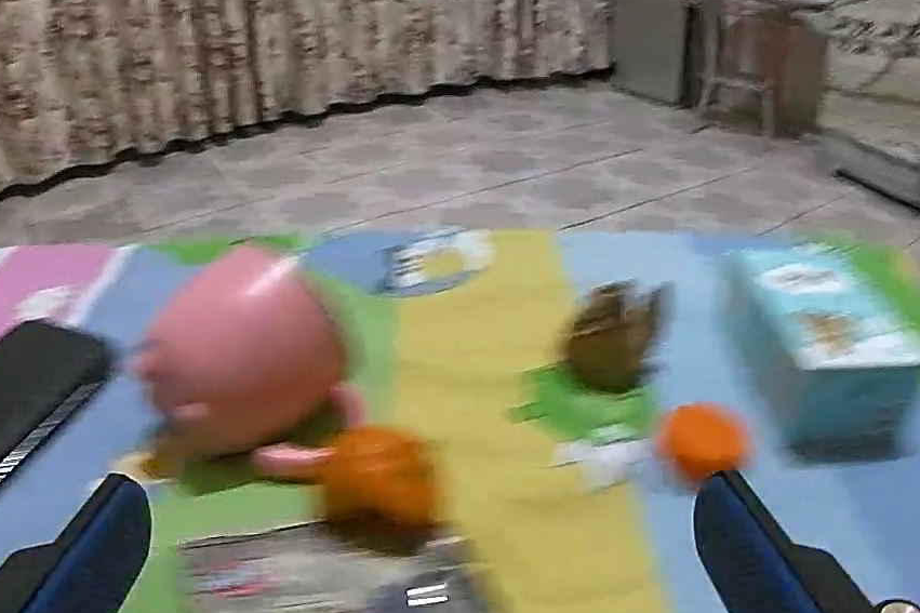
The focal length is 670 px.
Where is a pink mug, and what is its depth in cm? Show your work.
Position in the image: (247, 352)
Edges: (184, 284), (286, 431)
Apparent size = sqrt((286 - 184)^2 + (431 - 284)^2) = 179 px
True size ≈ 7.2 cm
Depth = focal length * true size / apparent size = 670 * 7.2 / 179 = 26.9 cm
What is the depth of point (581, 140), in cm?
214.2
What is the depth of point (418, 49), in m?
2.48
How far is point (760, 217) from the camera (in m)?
1.61
